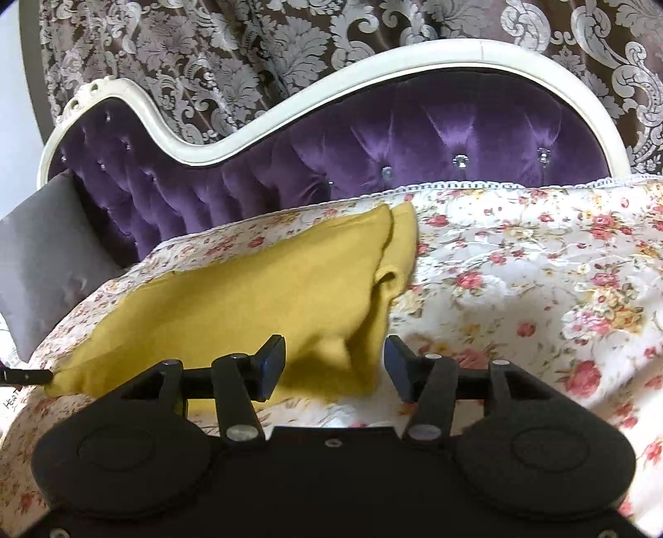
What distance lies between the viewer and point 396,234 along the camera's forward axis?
0.874ft

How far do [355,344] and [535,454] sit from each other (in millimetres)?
129

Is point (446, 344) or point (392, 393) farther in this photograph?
point (446, 344)

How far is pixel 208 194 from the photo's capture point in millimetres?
579

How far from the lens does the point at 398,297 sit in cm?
21.9

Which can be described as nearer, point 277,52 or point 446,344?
point 446,344

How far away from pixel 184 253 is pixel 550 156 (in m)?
0.591

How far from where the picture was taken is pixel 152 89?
1.689ft

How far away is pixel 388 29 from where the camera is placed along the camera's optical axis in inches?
12.38

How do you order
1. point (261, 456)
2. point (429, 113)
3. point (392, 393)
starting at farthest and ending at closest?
point (429, 113)
point (392, 393)
point (261, 456)

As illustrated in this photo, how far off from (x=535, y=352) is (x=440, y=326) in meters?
0.065

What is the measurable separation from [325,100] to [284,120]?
0.084 m

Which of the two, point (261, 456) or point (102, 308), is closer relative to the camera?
point (261, 456)

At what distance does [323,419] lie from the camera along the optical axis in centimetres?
15.4

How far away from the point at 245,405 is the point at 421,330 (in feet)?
0.473

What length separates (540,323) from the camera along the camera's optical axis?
160 millimetres

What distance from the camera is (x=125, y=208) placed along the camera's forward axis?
0.665 metres

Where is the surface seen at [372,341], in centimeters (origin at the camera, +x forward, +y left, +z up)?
(17.2, -2.2, -4.0)

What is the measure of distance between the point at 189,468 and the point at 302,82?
500 millimetres

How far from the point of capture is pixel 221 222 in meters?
0.586

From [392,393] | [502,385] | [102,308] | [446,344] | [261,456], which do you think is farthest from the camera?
[102,308]

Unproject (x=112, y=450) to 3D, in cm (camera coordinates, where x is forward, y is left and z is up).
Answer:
(4.1, 4.4, -3.5)

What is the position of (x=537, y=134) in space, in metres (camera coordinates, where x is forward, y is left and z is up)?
(0.267, -0.228, 0.155)
